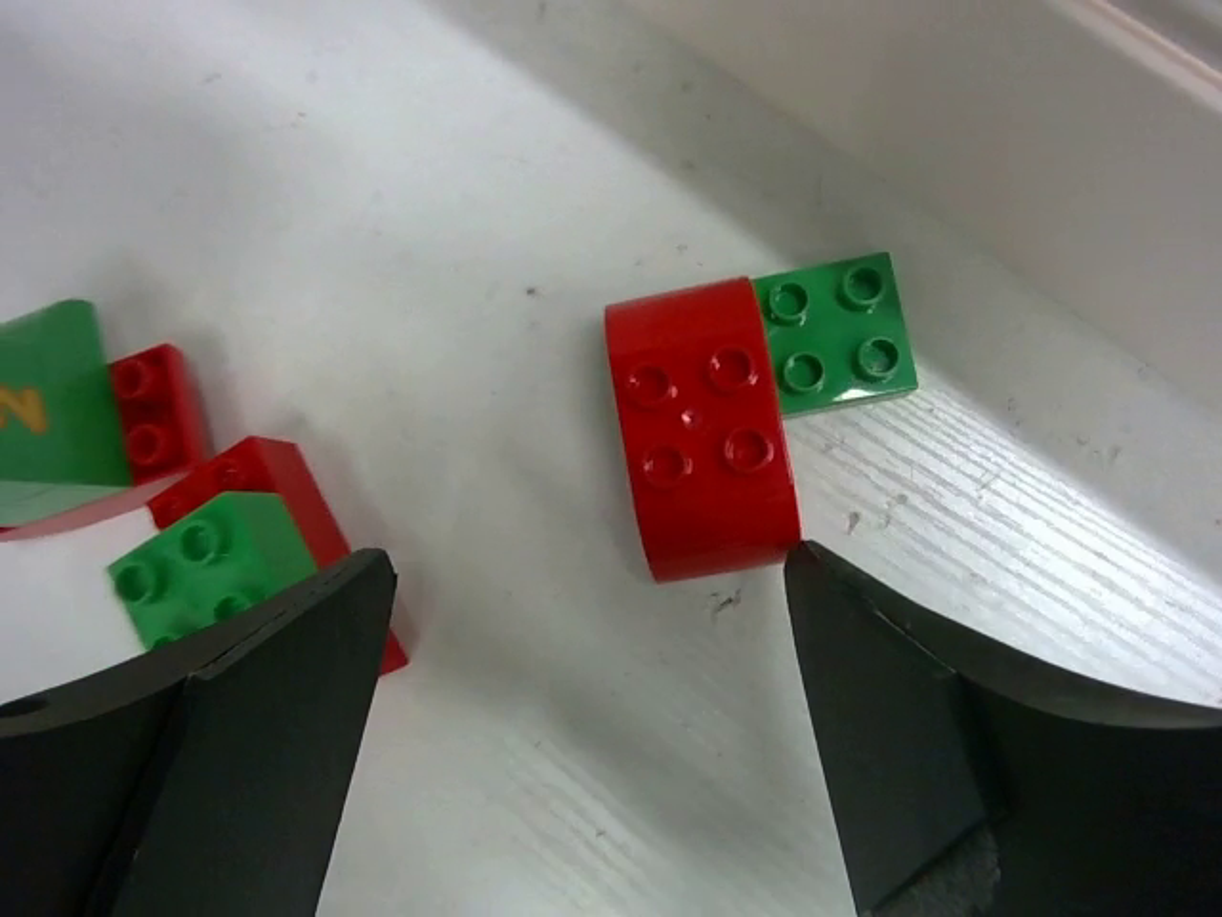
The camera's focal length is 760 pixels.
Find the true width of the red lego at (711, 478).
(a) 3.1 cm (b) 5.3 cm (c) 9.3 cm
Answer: a
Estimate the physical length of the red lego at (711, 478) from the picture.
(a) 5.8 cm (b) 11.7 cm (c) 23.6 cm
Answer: a
